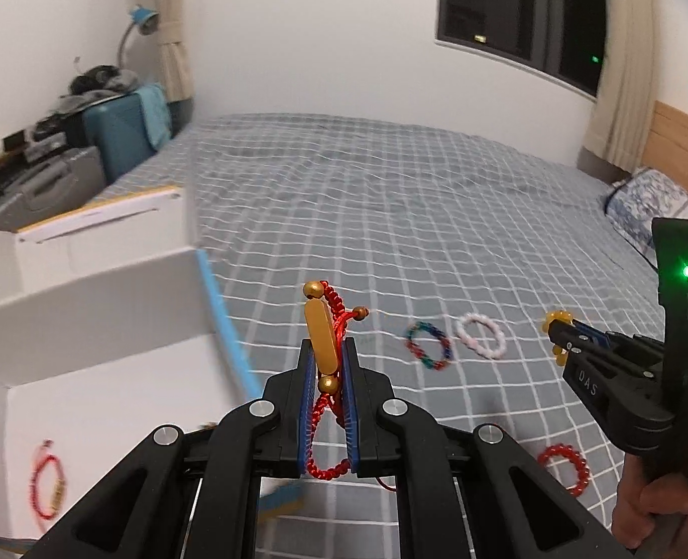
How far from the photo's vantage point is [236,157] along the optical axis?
85.1 centimetres

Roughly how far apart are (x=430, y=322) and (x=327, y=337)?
0.308 m

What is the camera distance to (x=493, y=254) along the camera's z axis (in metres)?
0.556

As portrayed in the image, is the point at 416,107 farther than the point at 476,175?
Yes

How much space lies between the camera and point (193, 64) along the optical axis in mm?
918

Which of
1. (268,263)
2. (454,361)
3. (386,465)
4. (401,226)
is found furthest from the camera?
(401,226)

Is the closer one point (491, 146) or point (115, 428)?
point (115, 428)

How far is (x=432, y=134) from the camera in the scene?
1.014 metres

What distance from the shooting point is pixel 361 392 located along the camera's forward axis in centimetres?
8.7

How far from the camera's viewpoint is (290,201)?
2.126ft

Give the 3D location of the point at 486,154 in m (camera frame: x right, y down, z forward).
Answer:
(0.512, -0.438, 0.950)

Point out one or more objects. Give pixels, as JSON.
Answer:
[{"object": "limp red cord bracelet", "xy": [324, 344]}]

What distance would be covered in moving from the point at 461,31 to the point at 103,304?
1335mm

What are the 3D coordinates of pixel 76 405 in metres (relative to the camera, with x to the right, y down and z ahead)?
(-0.292, 0.141, 0.222)

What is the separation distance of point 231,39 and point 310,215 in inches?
36.01

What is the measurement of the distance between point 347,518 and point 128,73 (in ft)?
4.216

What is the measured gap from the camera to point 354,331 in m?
0.366

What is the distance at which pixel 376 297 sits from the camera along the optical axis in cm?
41.7
